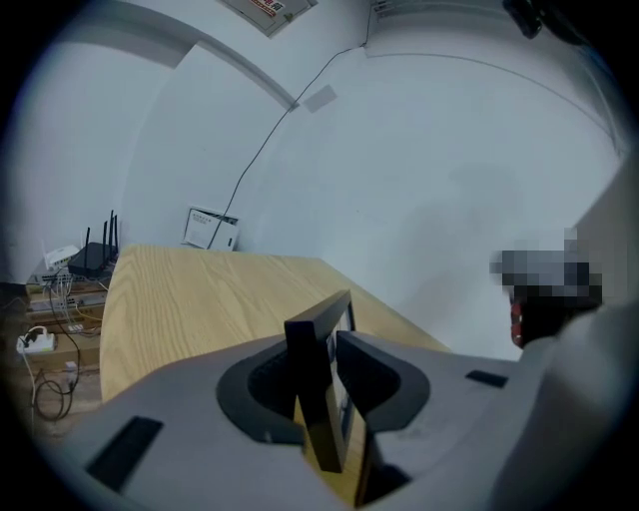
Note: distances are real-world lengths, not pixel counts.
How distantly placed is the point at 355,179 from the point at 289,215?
375 mm

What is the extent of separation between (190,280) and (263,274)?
145 mm

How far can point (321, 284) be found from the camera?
402 millimetres

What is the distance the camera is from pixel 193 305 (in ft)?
0.493

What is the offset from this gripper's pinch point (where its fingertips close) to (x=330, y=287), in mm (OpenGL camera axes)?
(19, -38, -300)

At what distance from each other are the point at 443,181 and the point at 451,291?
363 mm

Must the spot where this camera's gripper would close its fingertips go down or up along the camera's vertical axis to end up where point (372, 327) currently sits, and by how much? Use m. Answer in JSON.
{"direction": "down", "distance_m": 0.111}

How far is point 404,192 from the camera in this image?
1.522 feet

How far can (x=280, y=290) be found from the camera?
0.284m

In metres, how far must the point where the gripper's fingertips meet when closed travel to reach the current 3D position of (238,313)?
0.143

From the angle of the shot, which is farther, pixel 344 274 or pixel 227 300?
pixel 344 274

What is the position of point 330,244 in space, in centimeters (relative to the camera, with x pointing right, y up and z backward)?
(4.1, 4.6, -61.7)

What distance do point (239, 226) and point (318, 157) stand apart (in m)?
0.611

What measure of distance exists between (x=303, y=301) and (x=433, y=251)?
1.390 feet

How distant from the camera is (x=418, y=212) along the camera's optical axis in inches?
17.29

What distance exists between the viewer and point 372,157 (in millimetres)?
528

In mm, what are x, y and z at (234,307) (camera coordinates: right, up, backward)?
(-122, -74, -188)

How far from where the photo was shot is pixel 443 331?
1.223 feet

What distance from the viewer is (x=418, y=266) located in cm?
43.5

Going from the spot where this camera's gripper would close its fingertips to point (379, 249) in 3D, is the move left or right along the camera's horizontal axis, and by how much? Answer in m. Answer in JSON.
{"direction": "right", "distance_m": 0.199}

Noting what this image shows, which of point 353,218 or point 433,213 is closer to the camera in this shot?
point 433,213

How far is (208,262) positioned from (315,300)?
226 millimetres

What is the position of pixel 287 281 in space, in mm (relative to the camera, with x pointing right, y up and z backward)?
(-76, -60, -328)

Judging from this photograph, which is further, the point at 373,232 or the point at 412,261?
the point at 373,232

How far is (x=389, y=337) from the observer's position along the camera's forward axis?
0.299m

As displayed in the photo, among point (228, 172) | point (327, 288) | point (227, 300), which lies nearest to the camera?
point (227, 300)

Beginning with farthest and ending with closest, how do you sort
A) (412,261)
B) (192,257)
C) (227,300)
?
(412,261) > (192,257) > (227,300)
